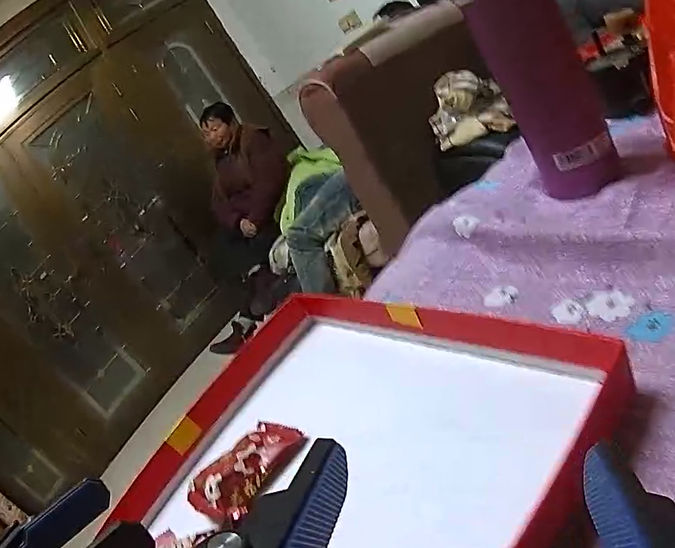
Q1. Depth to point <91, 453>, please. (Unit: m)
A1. approximately 2.667 meters

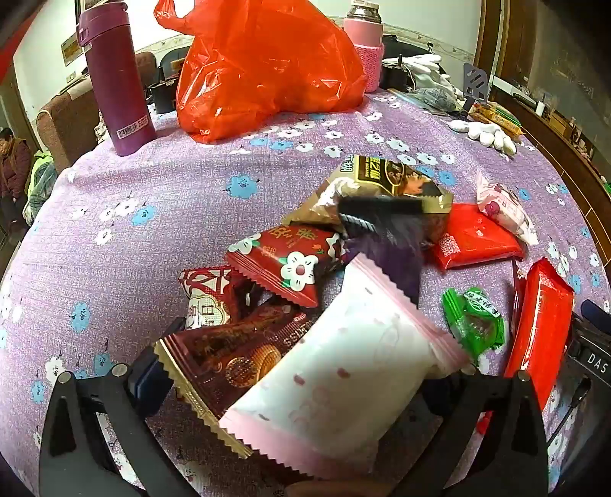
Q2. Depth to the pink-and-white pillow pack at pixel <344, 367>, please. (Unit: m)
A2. approximately 0.067 meters

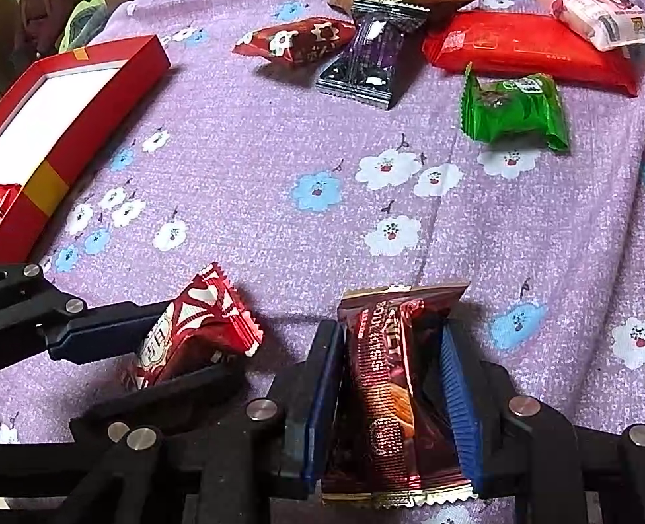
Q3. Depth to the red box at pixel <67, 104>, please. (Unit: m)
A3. approximately 0.305 meters

